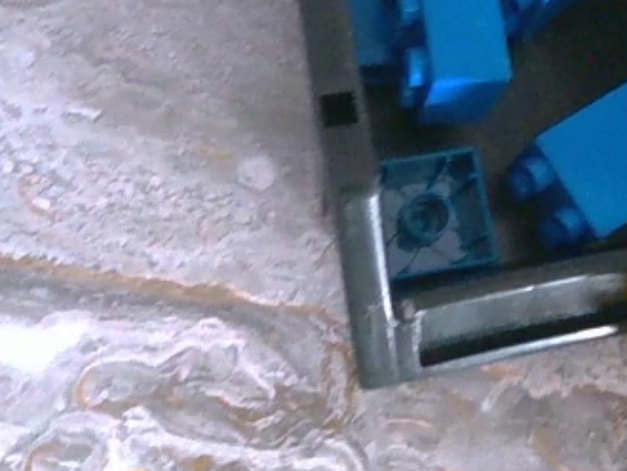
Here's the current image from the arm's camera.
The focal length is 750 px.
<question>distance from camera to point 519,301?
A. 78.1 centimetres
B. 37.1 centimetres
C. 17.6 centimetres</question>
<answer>C</answer>
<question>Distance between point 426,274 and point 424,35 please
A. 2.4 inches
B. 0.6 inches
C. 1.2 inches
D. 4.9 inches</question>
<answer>A</answer>
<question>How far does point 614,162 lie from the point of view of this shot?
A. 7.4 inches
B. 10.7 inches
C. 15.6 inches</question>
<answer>A</answer>
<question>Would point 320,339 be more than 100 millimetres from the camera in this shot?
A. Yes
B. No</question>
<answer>A</answer>
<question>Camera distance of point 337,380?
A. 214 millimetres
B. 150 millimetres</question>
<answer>A</answer>
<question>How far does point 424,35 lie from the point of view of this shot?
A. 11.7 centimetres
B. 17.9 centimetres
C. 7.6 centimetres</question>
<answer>B</answer>
